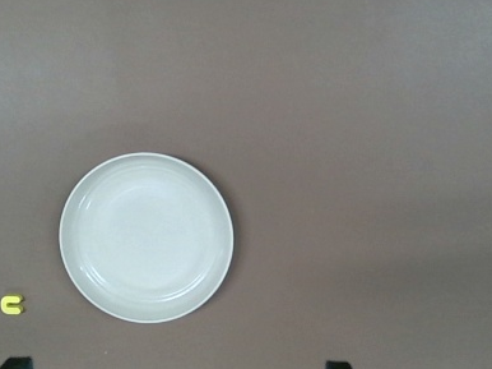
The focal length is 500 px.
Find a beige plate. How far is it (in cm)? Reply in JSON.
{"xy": [147, 239], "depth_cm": 58.2}
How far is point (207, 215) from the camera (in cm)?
56.9
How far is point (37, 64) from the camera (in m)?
0.561
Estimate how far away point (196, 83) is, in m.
0.558
